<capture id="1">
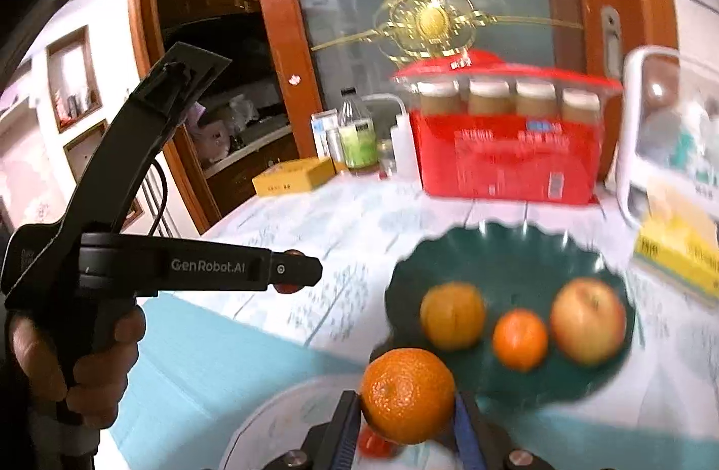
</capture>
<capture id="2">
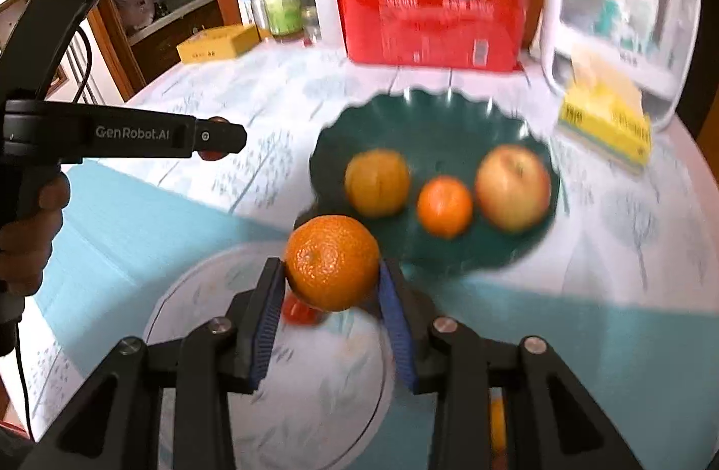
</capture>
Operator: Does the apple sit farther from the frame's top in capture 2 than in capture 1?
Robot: No
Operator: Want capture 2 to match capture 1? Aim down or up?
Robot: Up
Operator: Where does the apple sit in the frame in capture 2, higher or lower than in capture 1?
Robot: Higher
